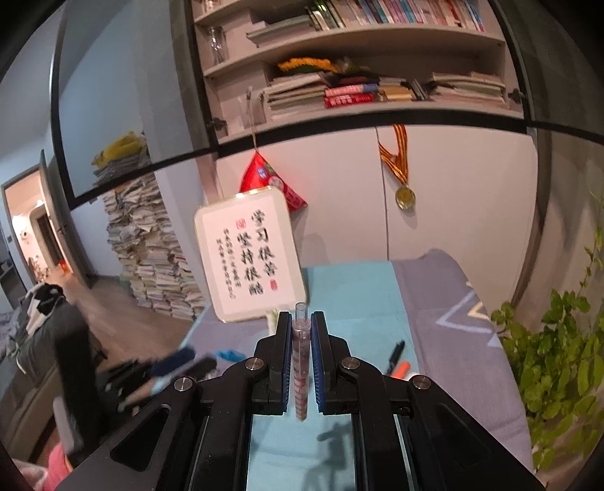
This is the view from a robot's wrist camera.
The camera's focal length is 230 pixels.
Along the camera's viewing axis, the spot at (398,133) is 50.2 cm out.
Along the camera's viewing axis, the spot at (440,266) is 45.8 cm out.
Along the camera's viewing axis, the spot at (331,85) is 58.6 cm out.
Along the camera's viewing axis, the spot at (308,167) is 62.5 cm out.
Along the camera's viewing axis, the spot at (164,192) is 73.7 cm out.
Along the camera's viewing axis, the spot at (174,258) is 105.5 cm out.
